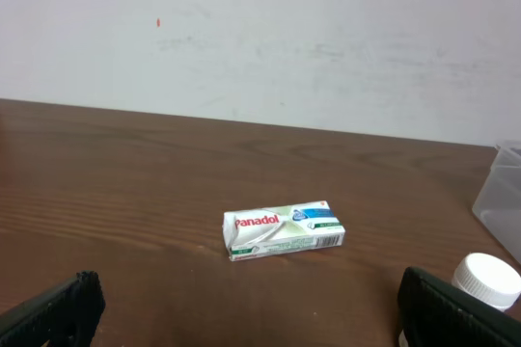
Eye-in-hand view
Going by the photo, to move the bottle cap near (486, 278) to where the white Panadol box near (265, 231) is, would you go right or left? Answer in JSON.
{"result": "left"}

Looking at the white Panadol box near (265, 231), would the bottle cap near (486, 278) have to come closer to the camera or go farther from it to end up there? Answer in JSON.
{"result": "farther"}

